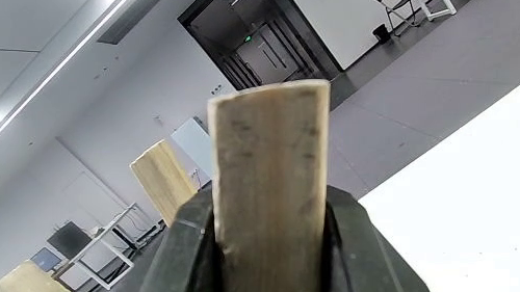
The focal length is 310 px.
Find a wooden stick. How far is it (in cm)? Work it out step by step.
Pixel: (268, 129)
Edge pixels: (217, 241), (321, 241)
Size in the image = 321 - 217 = 104 px
True size ~ 2.1 cm
Depth = focal length * true size / size in the image = 310 * 2.1 / 104 = 6.3 cm
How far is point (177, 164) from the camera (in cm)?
15.0
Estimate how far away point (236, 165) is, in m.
0.060
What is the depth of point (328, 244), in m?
0.064
